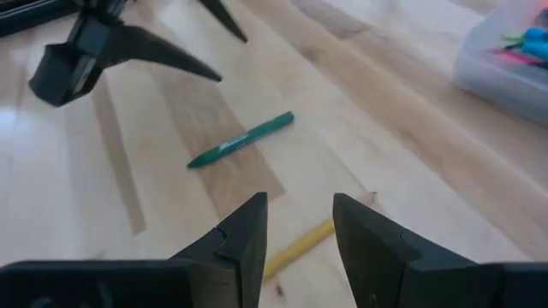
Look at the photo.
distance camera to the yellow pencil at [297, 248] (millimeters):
159
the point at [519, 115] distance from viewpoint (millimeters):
197
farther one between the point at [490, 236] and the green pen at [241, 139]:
green pen at [241, 139]
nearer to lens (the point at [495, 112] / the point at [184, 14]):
point at [495, 112]
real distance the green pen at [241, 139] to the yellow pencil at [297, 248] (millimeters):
89
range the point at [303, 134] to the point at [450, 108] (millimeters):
113
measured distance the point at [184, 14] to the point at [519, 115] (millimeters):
356
